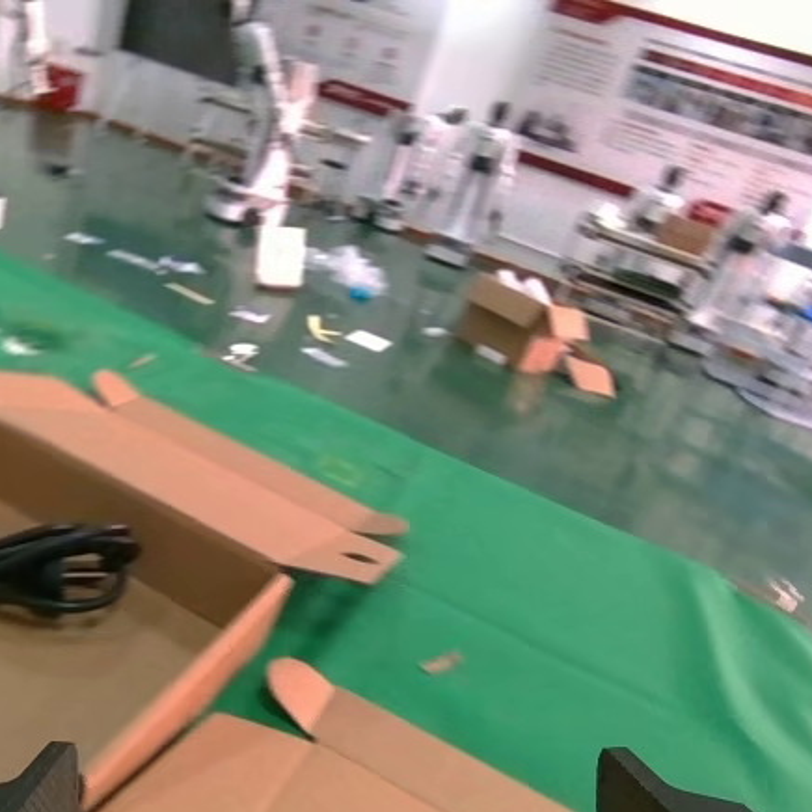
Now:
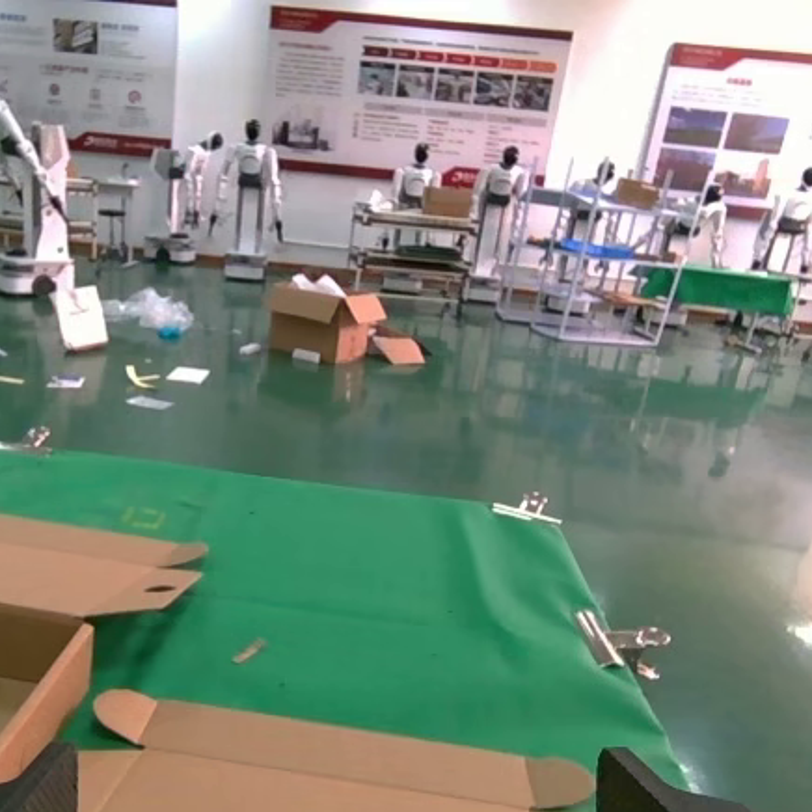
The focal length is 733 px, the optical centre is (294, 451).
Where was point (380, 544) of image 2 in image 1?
[597, 584]
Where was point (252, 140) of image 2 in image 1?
[495, 123]
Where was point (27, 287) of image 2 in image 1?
[235, 215]
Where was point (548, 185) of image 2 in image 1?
[804, 242]
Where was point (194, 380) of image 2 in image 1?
[372, 347]
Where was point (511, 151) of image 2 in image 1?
[776, 197]
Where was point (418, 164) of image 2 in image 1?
[665, 188]
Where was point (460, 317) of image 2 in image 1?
[660, 360]
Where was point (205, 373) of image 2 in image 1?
[386, 343]
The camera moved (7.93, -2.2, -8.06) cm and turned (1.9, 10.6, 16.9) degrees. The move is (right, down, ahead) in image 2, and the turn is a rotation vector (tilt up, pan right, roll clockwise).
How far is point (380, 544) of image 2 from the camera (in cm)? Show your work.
In image 1: (597, 584)
Lens distortion: small
With the camera's turn undone = (597, 584) rotated by (-1.9, -10.6, -16.9) degrees = (478, 531)
Parallax in x = 478 - 380 = 98 px
Pixels from centre = 478 - 294 = 184 px
Depth = (focal length * move right - pixels from centre * move ahead) / parallax = (733 * 7.93 - 184 * (-8.06)) / 98 = (5812.69 - (-1483.04)) / 98 = 7295.73 / 98 = 74.4 cm
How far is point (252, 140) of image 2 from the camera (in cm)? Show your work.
In image 1: (495, 123)
Lens distortion: small
With the camera's turn undone = (495, 123) rotated by (-1.9, -10.6, -16.9) degrees = (259, 135)
Parallax in x = 259 - 252 = 7 px, too small to triangulate
Estimated depth ~ 703.3 cm
